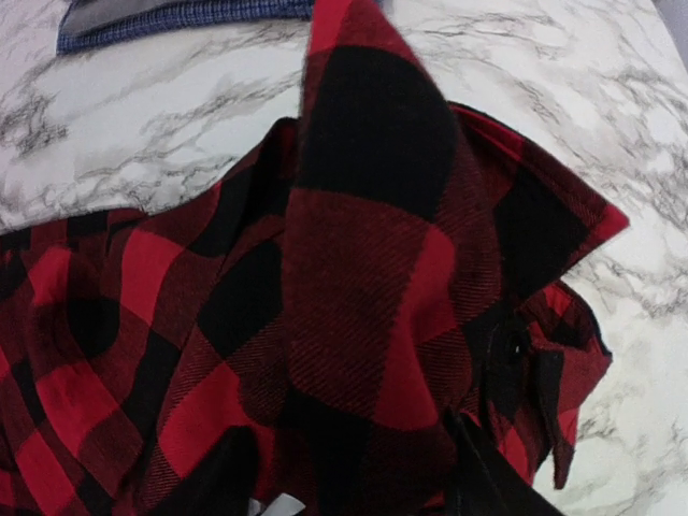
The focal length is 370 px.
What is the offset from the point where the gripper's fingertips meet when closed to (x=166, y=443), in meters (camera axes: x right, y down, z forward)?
(-0.052, 0.005, 0.001)

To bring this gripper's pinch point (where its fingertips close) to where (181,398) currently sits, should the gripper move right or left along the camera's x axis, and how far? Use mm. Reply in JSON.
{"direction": "left", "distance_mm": 47}

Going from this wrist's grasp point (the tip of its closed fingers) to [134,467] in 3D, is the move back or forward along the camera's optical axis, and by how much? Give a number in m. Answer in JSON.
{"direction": "forward", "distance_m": 0.018}

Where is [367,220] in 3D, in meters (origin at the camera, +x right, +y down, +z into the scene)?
(0.006, -0.007, 0.072)

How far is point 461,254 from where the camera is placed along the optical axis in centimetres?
8.1

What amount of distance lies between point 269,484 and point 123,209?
188mm

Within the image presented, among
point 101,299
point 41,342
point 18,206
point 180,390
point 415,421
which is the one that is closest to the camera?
point 415,421

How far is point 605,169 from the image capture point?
0.665 ft

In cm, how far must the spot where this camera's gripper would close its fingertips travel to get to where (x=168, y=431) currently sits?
5.1

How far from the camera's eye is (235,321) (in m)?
0.11

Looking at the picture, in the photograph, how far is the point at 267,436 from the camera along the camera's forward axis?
85 mm

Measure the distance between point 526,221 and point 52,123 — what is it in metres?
0.33

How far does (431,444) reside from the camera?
0.07 m

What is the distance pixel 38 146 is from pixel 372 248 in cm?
30.5

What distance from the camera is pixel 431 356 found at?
82mm

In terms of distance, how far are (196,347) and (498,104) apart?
225 mm

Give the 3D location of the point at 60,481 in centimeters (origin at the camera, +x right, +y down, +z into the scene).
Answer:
(-13.8, 11.4, 12.6)

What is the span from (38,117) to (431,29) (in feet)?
1.08

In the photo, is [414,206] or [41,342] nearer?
[414,206]

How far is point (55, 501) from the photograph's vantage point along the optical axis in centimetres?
12.3

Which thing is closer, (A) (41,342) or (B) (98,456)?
(B) (98,456)

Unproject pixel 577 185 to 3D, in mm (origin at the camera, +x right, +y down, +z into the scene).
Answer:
(81, -23, 104)

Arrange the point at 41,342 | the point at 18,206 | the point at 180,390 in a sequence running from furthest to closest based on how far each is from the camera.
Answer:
the point at 18,206
the point at 41,342
the point at 180,390

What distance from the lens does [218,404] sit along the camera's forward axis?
0.10m

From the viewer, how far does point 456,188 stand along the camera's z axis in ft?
0.26

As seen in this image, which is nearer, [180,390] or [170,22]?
[180,390]

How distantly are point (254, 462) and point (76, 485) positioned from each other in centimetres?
12.1
